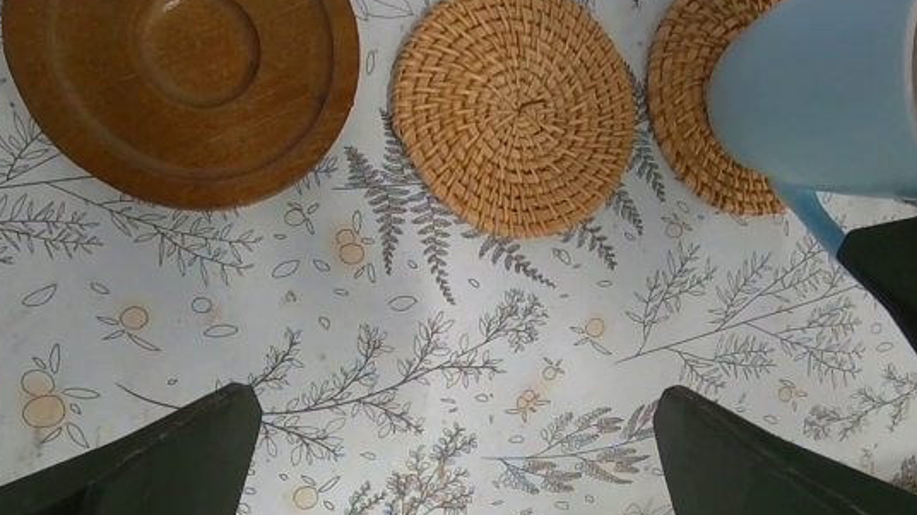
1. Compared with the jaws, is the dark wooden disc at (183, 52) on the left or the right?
left
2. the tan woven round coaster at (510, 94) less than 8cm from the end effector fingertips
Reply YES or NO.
NO
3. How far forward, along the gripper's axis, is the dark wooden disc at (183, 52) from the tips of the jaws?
0.127m
